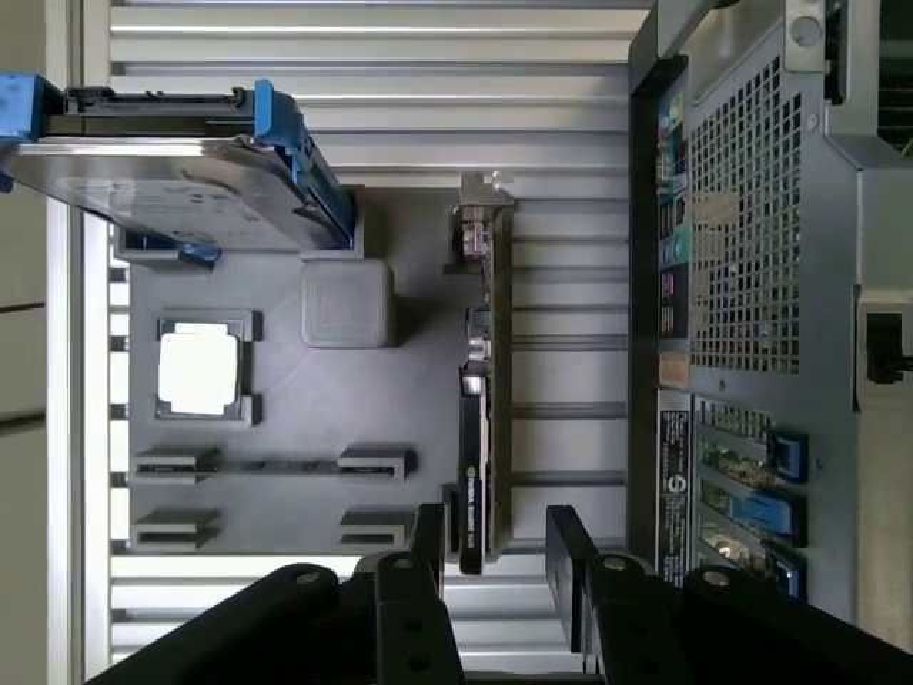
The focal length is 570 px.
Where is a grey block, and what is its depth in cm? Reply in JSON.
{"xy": [345, 303], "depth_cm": 18.0}
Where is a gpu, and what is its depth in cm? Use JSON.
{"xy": [481, 414], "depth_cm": 24.5}
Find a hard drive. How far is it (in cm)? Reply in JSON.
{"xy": [159, 171], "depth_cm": 18.6}
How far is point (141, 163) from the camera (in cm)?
17.9
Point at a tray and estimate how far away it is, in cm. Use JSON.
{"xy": [373, 414], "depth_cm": 31.9}
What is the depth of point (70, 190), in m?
0.21
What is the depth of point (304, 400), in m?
0.32
